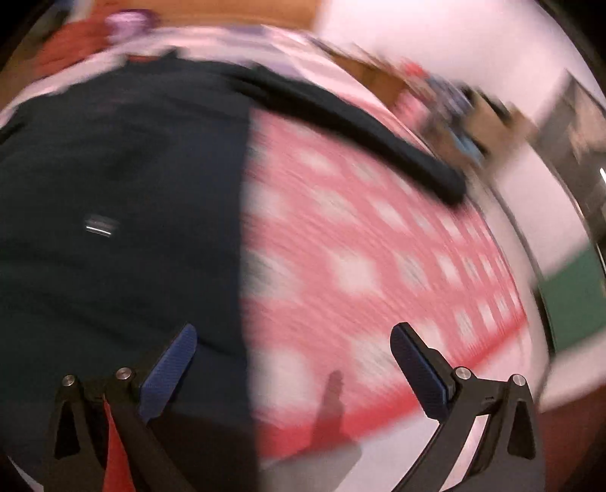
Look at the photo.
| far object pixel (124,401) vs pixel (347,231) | Pixel (347,231). |
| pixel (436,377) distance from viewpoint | 6.2 cm. |
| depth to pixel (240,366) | 11.6 cm. |
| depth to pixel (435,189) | 32.7 cm. |
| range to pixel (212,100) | 23.1 cm. |
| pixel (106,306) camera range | 8.9 cm. |
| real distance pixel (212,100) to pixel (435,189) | 36.0 cm. |
